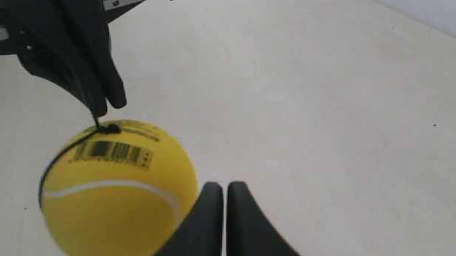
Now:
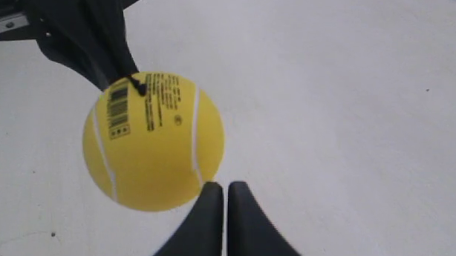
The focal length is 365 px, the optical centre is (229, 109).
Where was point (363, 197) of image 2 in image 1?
[373, 238]
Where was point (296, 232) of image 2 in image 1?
out of view
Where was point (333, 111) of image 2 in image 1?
[336, 146]
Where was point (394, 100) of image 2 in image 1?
[398, 135]
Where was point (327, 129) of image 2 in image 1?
[332, 165]
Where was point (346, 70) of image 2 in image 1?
[347, 104]
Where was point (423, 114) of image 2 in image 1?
[428, 150]
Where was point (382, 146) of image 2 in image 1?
[389, 183]
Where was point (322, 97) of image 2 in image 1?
[325, 131]
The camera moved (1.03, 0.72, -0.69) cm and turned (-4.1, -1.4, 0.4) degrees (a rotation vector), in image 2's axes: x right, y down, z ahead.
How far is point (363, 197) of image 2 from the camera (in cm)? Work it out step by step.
Match in image 1: (373, 238)
Lens distortion: small
Corrected for the turn = (373, 238) rotated by (4.1, 1.4, -0.4) degrees = (381, 209)
Parallax in x = 381 − 363 = 18 px
Pixels from centre = 381 − 229 = 152 px
Depth = (focal length × move right − pixels from centre × move ahead) / parallax = (365 × 1.03 − 152 × (-0.69)) / 18 = (375.95 − (-104.88)) / 18 = 480.83 / 18 = 26.7 cm
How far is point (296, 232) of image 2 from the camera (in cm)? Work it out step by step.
Match in image 1: out of view, so can't triangulate
Depth ≈ 25.4 cm
